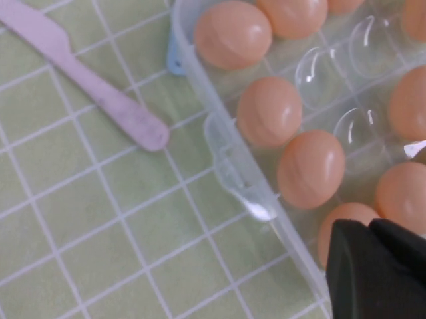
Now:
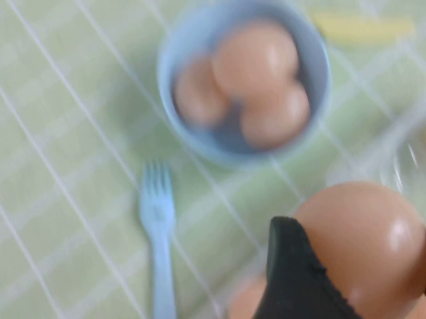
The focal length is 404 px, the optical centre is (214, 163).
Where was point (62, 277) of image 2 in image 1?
out of view
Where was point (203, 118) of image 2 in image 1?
out of view
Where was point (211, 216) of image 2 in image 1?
out of view
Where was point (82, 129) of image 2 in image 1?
out of view
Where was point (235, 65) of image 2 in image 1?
out of view
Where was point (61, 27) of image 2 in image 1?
out of view
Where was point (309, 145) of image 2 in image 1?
out of view
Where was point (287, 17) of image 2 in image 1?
out of view
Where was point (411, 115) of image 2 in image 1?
out of view
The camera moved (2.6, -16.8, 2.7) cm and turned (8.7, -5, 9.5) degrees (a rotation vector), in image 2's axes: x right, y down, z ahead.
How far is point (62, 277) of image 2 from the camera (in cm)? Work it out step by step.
In image 1: out of view, so can't triangulate
Depth ≈ 30.8 cm
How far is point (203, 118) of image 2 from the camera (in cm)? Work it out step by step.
In image 1: out of view, so can't triangulate
Depth ≈ 29.5 cm
